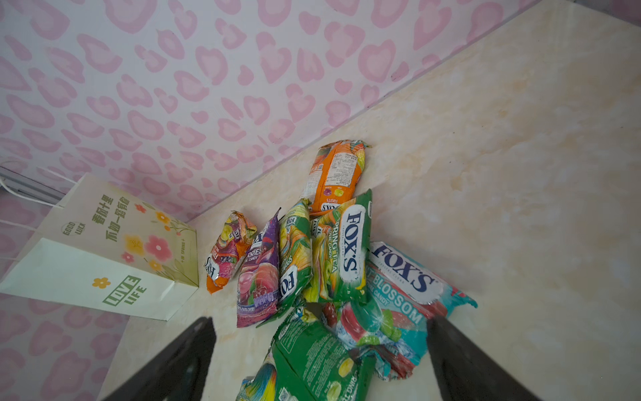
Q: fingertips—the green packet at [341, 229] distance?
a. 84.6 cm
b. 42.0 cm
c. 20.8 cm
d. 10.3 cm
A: c. 20.8 cm
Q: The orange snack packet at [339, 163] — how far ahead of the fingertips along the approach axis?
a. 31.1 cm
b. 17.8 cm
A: a. 31.1 cm
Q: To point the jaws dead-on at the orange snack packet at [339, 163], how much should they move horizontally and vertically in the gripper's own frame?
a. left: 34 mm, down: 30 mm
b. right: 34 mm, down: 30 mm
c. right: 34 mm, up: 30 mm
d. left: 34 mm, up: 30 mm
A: b. right: 34 mm, down: 30 mm
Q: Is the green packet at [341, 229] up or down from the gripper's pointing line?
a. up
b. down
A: b. down
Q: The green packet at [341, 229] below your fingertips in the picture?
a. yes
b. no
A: b. no
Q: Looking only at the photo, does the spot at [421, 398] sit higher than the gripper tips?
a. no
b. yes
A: a. no
